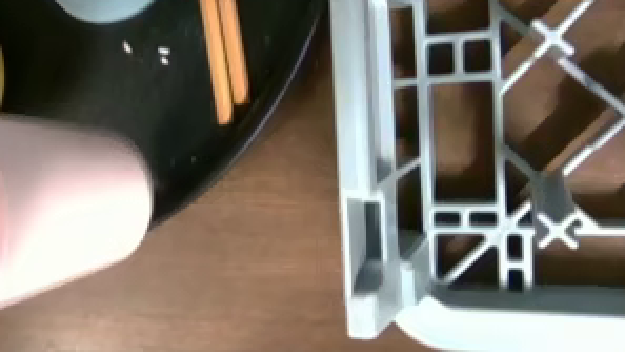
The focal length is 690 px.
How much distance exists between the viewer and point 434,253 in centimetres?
28.7

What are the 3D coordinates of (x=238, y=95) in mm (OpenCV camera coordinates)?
(-35, -37, 312)

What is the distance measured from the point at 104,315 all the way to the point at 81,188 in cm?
11.3

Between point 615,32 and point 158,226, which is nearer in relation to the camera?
point 615,32

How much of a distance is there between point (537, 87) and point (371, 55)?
0.10m

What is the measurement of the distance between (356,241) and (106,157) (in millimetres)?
131

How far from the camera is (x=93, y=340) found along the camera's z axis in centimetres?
36.4

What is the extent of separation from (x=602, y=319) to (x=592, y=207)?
0.04m

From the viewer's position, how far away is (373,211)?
0.22 meters

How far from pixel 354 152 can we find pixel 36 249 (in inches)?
5.18

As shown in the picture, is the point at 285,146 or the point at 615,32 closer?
the point at 615,32

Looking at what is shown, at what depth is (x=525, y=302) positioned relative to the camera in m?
0.28

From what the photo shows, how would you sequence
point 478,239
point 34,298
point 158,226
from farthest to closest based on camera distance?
point 34,298, point 158,226, point 478,239

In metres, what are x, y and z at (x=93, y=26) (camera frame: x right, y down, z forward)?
(-0.112, -0.076, 0.334)

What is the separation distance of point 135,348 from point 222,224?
8.8cm

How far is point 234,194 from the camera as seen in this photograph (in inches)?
12.95

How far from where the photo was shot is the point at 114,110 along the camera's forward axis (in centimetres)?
33.8

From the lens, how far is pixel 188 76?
32.4cm

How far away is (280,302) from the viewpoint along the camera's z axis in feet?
1.08

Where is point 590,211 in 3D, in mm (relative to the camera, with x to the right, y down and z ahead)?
(104, 13, 280)

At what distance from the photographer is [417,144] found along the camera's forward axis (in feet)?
0.94

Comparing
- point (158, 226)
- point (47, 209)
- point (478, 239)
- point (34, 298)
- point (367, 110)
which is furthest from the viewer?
point (34, 298)

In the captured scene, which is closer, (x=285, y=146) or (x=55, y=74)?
(x=285, y=146)
